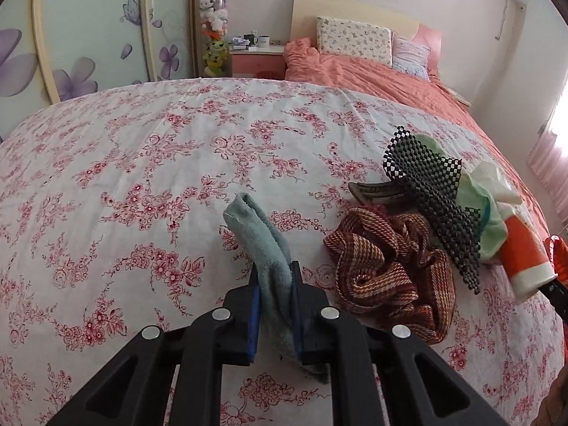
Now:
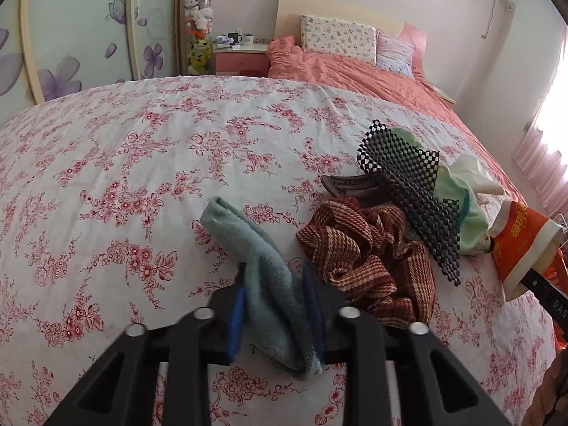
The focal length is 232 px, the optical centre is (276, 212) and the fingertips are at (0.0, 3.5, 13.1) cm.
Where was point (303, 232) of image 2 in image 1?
[330, 238]
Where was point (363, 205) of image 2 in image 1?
[389, 212]
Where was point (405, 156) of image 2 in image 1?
[428, 163]
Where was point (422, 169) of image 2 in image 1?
[444, 177]
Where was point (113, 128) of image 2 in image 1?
[133, 130]
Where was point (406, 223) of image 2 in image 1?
[430, 231]
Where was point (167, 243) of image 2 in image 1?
[194, 249]
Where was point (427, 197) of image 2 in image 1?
[450, 206]
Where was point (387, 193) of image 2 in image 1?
[413, 201]
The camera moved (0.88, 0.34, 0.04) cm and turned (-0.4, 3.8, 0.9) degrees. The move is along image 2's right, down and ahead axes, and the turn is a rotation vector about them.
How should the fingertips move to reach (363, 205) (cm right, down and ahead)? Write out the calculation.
Match in image 1: (389, 212)
Lens distortion: small
With the camera's turn undone = (389, 212) rotated by (0.4, -3.8, -0.9) degrees = (371, 209)
Shift in x = 371 − 363 = 8 px, too small to triangulate
Depth by eye ≈ 16.8 cm
Right of the camera ≈ 6.6 cm
Down from the camera ≈ -0.6 cm
From the fingertips = (right, down, depth) − fingertips = (6.6, -0.6, 16.8) − (0.0, 3.5, 13.1) = (6.6, -4.1, 3.7) cm
Between the fingers? no
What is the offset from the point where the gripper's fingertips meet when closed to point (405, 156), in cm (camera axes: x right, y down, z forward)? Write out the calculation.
Match in image 1: (428, 163)
Lens distortion: too large to triangulate
Depth by eye ≈ 18.0 cm
Right of the camera ≈ 11.4 cm
Down from the camera ≈ -5.0 cm
From the fingertips = (right, down, depth) − fingertips = (11.4, -5.0, 18.0) − (0.0, 3.5, 13.1) = (11.4, -8.5, 4.9) cm
Between the fingers? no
